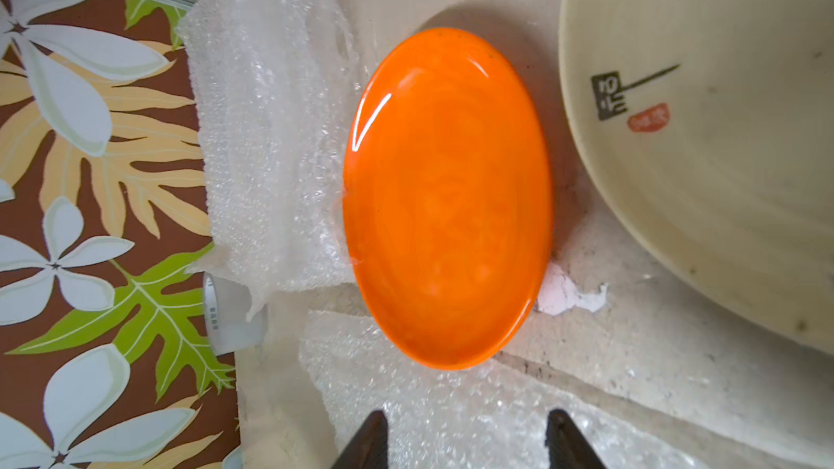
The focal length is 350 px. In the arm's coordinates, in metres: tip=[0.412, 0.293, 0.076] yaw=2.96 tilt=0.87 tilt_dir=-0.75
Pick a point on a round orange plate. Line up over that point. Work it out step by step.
Round orange plate: pixel (448, 200)
Spot straight below the gripper: (578, 363)
Gap right in the image ≈ -0.069 m
Gap up in the image ≈ 0.062 m
Image right, in the arm's axes = (cos(yaw), sin(yaw)) = (cos(2.96), sin(2.96)) = (-0.984, 0.181)
Image up, in the arm's axes = (-sin(yaw), cos(yaw)) = (-0.181, -0.984)
Move = gap right × image right + gap up × image up = -0.069 × (-0.984, 0.181) + 0.062 × (-0.181, -0.984) = (0.057, -0.073) m
New position = tip + move = (0.412, 0.293) + (0.057, -0.073) = (0.469, 0.220) m
Length of the move = √(0.057² + (-0.073)²) = 0.093 m
Lined up before the move (within 0.02 m)? 0.093 ≥ 0.02, so no
